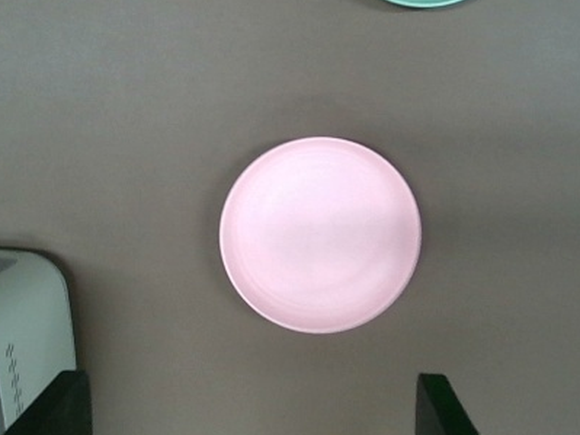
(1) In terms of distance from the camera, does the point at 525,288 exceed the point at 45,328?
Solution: yes
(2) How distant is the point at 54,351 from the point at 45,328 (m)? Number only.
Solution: 0.031
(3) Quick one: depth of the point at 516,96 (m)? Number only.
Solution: 0.564
